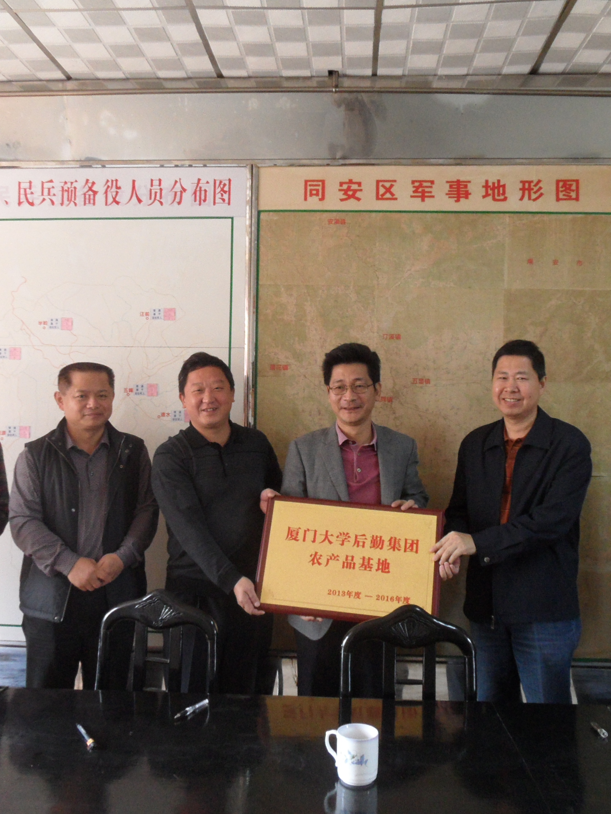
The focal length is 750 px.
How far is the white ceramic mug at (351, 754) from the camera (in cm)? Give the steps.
Endpoints: (353, 722), (353, 786)
True span ≈ 12.2 cm
Span in pixels = 786 - 722 = 64 px
Depth = focal length · true span / span in pixels = 750 · 12.2 / 64 = 143.0 cm
